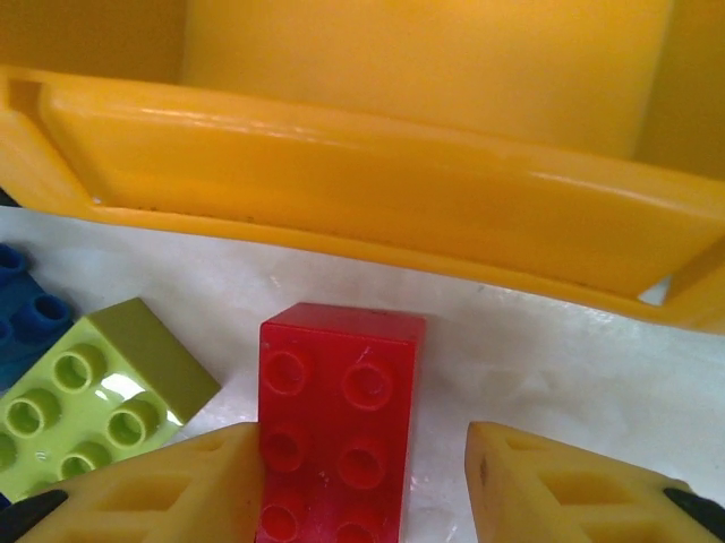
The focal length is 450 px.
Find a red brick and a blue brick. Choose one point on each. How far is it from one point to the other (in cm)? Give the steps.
Red brick: at (334, 419), depth ≈ 8.8 cm
Blue brick: at (23, 311), depth ≈ 10.1 cm
Offset in the image plane ≈ 7.5 cm
Depth offset = 10.1 − 8.8 = 1.3 cm
Straight-line distance = √(offset in the image plane² + depth offset²) = √(7.5² + 1.3²) = 7.6 cm
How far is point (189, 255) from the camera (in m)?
0.108
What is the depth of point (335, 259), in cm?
10.5
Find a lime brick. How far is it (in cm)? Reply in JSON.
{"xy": [95, 396], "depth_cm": 9.5}
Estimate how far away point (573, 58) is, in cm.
9.0
